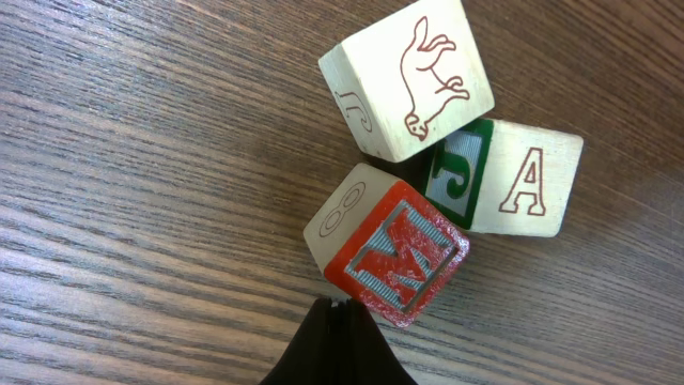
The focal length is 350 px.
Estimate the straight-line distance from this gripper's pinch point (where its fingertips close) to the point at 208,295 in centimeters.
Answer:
4.2

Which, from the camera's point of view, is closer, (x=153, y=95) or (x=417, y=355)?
(x=153, y=95)

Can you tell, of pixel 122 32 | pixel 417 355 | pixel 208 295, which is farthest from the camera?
pixel 417 355

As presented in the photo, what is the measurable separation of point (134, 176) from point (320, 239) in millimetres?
54

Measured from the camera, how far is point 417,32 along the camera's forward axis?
7.5 centimetres

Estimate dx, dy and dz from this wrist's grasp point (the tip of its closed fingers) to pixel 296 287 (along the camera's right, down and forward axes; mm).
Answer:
(-14, -3, 18)

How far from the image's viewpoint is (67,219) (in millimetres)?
92

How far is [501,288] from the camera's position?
136 mm

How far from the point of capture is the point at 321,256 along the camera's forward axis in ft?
0.304

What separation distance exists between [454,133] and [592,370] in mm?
146

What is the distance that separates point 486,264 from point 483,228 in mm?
47

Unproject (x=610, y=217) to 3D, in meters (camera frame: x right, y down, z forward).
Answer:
(0.111, 0.010, 0.142)

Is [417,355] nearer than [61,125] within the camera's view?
No

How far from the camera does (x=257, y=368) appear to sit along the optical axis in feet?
0.381

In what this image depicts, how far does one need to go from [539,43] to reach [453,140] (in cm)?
5.3

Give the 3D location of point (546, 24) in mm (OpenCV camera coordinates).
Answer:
(69, -57, 116)

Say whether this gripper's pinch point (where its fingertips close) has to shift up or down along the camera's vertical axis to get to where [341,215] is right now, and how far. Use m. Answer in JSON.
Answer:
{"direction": "up", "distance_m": 0.028}

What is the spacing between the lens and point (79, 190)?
91 mm

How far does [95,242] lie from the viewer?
95 millimetres

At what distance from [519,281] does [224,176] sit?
0.118m

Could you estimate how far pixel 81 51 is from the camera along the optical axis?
8.5 cm

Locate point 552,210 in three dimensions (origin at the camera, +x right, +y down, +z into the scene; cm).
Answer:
(5.8, 0.5, 9.5)

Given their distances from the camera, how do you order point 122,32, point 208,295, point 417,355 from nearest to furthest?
point 122,32 < point 208,295 < point 417,355

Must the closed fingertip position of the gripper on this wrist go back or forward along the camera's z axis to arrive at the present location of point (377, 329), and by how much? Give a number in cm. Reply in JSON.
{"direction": "back", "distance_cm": 2.2}

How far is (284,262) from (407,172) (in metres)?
0.049

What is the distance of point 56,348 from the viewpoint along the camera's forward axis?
99 millimetres

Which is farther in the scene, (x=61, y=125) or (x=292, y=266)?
(x=292, y=266)
